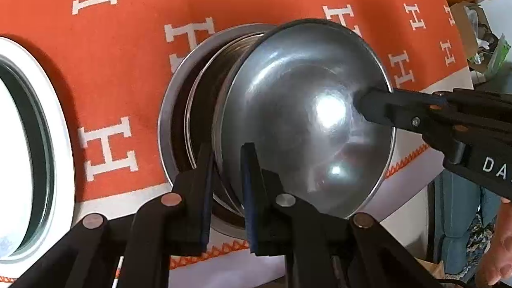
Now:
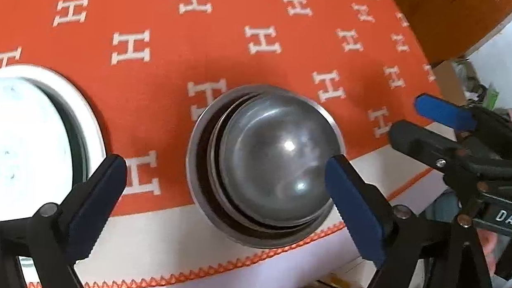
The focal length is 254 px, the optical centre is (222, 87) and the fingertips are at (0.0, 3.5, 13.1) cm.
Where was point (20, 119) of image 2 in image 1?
out of view
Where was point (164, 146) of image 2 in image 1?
[138, 110]
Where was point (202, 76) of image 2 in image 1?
[183, 15]
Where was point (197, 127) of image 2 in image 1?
[175, 79]
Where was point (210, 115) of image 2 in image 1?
[192, 64]
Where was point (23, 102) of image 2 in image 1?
out of view
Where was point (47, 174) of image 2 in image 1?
[10, 161]
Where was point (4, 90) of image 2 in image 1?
out of view
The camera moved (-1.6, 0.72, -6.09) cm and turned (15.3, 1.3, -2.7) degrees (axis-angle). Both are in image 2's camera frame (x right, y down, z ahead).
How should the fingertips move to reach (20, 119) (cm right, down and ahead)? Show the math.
Match in image 1: out of view, so can't triangulate
Depth by eye ≈ 19.6 cm
Right of the camera ≈ -20.5 cm
Down from the camera ≈ 3.2 cm
Offset = (right, down, depth) − fingertips = (-20.5, 3.2, 19.6) − (0.0, 3.5, 13.1) = (-20.5, -0.3, 6.5) cm
Between the fingers? no
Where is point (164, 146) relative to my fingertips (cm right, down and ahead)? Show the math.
Match in image 1: (138, 110)
Lens distortion: small
Corrected for the turn = (138, 110) rotated by (-15.3, -1.3, 2.7) degrees = (123, 178)
Parallax in x = 123 − 164 = -41 px
Pixels from centre = 123 − 222 = -99 px
Depth = (focal length × move right − pixels from centre × move ahead) ÷ parallax = (254 × (-1.6) − (-99) × (-6.09)) ÷ (-41) = (-406.4 − 602.91) ÷ (-41) = -1009.31 ÷ (-41) = 24.6 cm
Right of the camera ≈ -5.8 cm
Down from the camera ≈ 6.0 cm
Offset = (right, down, depth) − fingertips = (-5.8, 6.0, 24.6) − (0.0, 3.5, 13.1) = (-5.8, 2.5, 11.5) cm
Between the fingers? no
